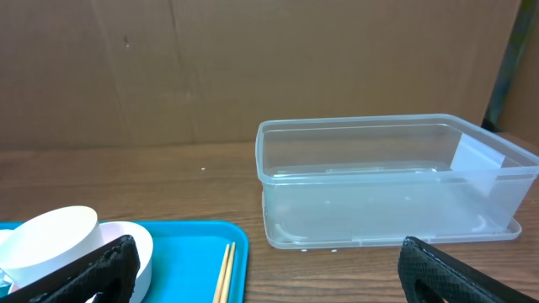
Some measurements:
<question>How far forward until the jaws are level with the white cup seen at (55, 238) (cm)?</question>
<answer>11.4 cm</answer>
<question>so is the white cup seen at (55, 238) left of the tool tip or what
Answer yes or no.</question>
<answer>yes</answer>
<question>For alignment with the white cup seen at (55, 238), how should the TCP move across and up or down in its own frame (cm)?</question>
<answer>left 19.0 cm, down 10.1 cm</answer>
